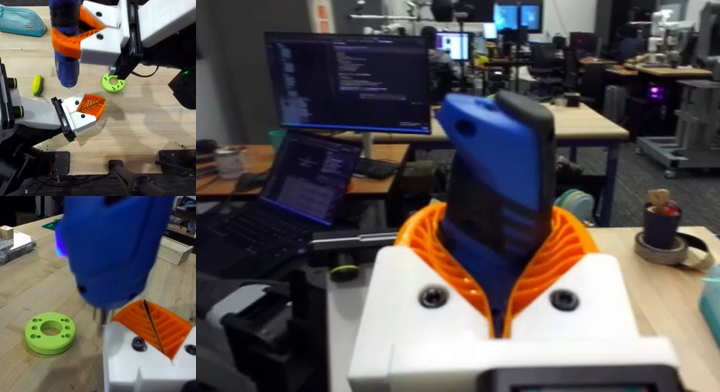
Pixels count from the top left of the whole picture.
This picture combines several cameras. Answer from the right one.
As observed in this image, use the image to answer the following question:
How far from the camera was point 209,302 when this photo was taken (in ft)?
1.32

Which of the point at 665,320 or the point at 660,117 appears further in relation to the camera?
the point at 660,117

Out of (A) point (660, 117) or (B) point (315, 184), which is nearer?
(B) point (315, 184)

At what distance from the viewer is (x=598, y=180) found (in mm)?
2298

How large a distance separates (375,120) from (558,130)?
1103 mm

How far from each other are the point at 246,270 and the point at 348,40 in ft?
3.11

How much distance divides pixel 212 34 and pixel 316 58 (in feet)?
6.75

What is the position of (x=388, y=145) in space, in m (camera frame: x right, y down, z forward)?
(-0.335, -0.249, 1.977)

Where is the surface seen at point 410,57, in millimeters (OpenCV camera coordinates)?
(-169, -501, 1443)

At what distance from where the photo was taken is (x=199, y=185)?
1.54 metres

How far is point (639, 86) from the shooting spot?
492.9 centimetres

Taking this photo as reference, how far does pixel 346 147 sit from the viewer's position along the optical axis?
102.2 cm

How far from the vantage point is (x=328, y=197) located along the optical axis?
1.01m

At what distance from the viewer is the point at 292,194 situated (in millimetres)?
1059

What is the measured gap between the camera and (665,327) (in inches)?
24.90

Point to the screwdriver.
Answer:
[497, 186]

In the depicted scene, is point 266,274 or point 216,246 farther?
point 216,246

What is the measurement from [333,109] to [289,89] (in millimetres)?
187
